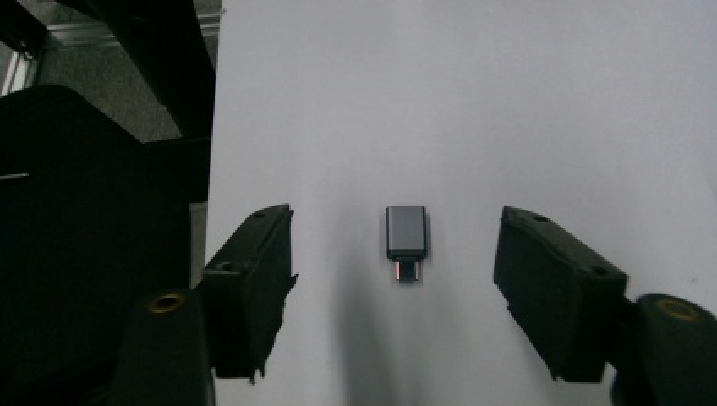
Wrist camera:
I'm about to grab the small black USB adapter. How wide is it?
1.4 cm.
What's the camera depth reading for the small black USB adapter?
12.9 cm.
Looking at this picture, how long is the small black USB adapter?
2.7 cm.
